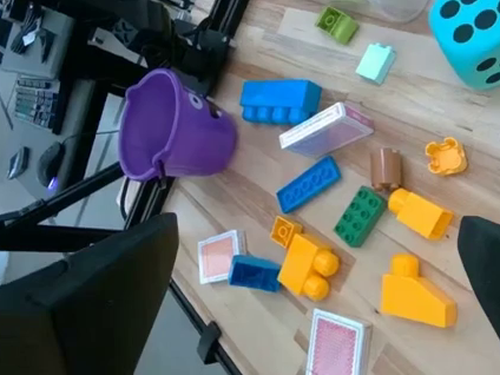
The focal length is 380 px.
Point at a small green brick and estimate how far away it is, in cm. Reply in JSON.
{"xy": [363, 211], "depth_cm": 42.4}
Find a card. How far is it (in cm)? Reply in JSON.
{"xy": [222, 245], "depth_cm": 57.7}
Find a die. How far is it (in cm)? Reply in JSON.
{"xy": [492, 22], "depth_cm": 31.2}
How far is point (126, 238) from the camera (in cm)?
8.6
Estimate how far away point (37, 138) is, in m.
1.076
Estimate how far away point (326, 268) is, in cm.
44.0
